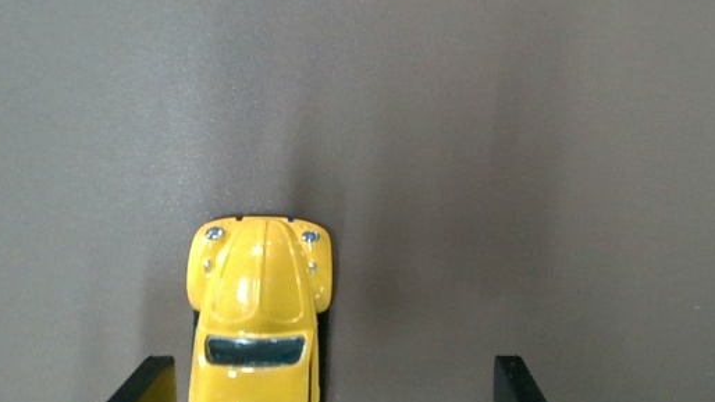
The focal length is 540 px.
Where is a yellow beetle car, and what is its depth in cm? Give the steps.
Pixel: (259, 270)
Endpoints: (193, 351), (318, 354)
Apparent size = sqrt((318 - 193)^2 + (354 - 351)^2) = 125 px
Actual size ≈ 3.8 cm
Distance from the camera = focal length * actual size / apparent size = 540 * 3.8 / 125 = 16.4 cm
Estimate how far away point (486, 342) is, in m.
0.20
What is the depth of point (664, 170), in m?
0.21
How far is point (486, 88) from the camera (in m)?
0.20
